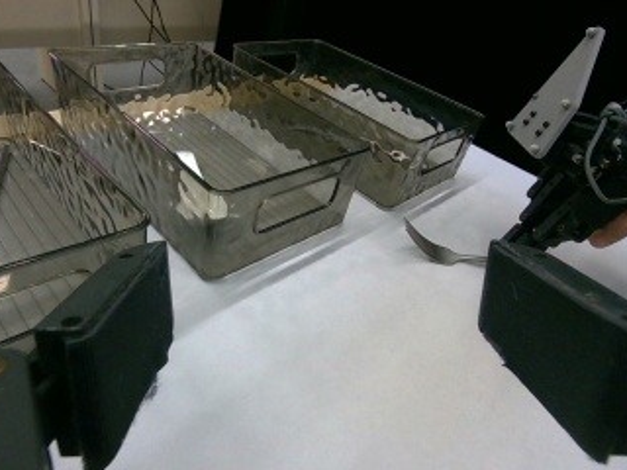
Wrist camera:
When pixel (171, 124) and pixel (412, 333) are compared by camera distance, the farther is pixel (171, 124).
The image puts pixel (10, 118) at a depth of 0.351 meters.
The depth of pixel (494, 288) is 0.093 meters.
